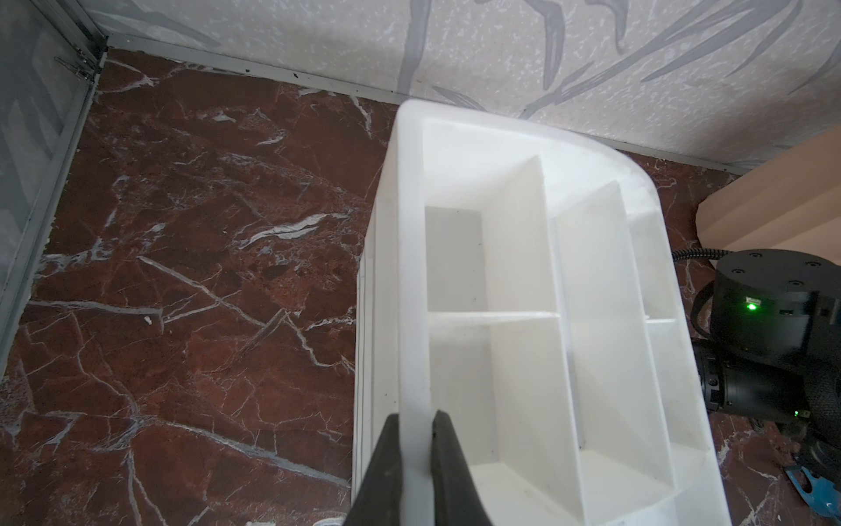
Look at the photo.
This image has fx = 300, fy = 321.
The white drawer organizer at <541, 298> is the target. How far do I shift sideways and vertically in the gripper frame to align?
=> right 1.9 inches, then up 0.9 inches
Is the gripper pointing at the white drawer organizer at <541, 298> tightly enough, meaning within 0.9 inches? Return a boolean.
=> false
